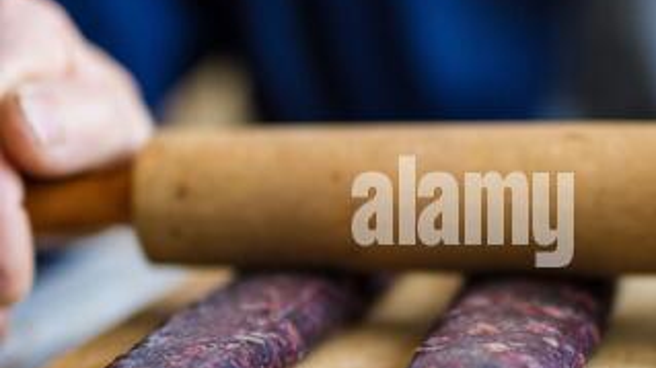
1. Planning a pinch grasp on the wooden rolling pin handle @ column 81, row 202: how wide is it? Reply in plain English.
1.8 cm or so.
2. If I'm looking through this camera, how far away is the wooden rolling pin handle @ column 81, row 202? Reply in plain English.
About 57.8 cm from the camera.
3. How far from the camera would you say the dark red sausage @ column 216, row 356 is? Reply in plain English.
Somewhere near 47.7 cm.
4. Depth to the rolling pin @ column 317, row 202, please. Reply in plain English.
It's roughly 55.4 cm from the lens.
